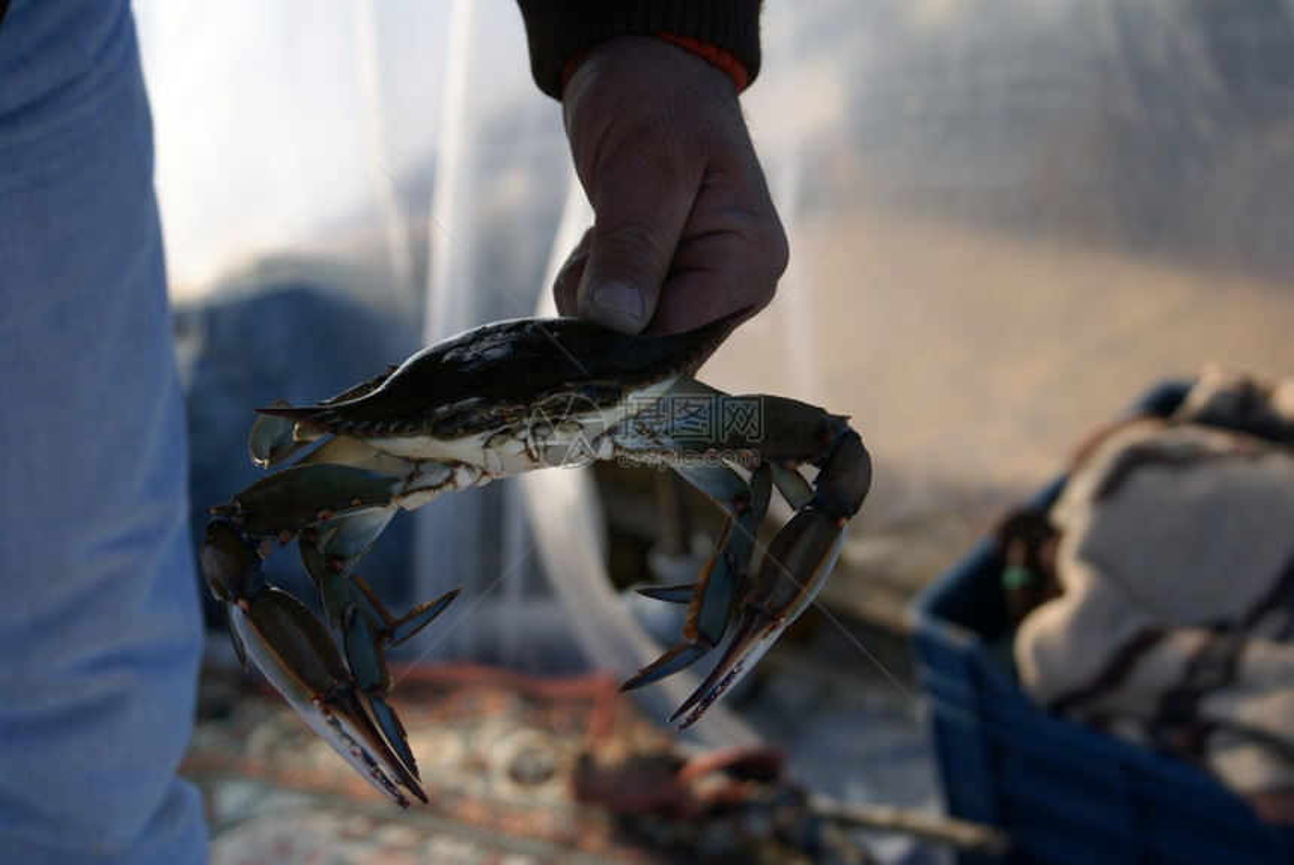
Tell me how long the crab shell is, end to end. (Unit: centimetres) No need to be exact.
16 cm.
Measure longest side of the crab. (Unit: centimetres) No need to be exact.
22 cm end to end.
